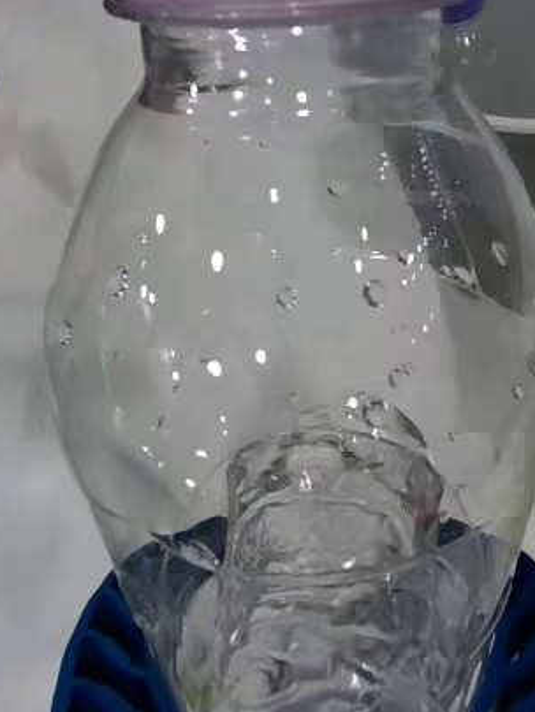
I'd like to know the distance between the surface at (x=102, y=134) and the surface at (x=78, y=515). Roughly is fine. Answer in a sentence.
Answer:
In the real scene, the surface at (x=102, y=134) and the surface at (x=78, y=515) are separated by 348 mm, point to point.
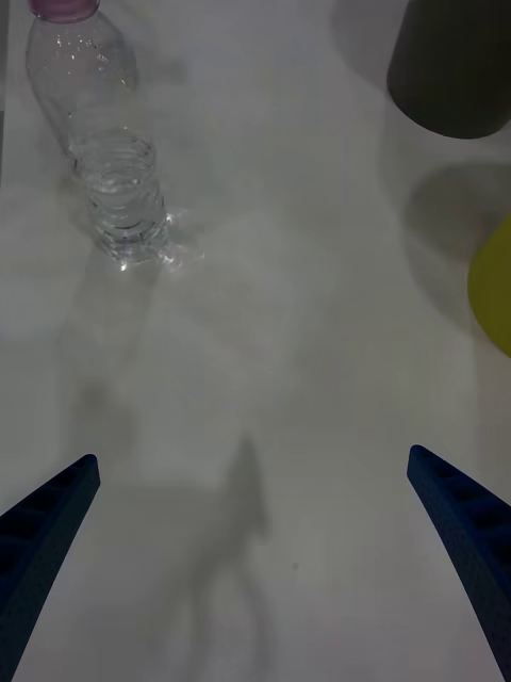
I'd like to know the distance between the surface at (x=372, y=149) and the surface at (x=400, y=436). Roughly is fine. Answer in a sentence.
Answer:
In the real scene, the surface at (x=372, y=149) and the surface at (x=400, y=436) are separated by 307 mm, point to point.
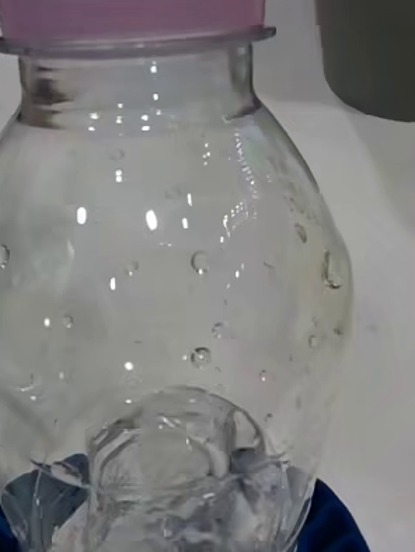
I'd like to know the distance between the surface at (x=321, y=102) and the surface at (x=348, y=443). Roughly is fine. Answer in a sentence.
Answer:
In the real scene, the surface at (x=321, y=102) and the surface at (x=348, y=443) are separated by 273 mm, point to point.
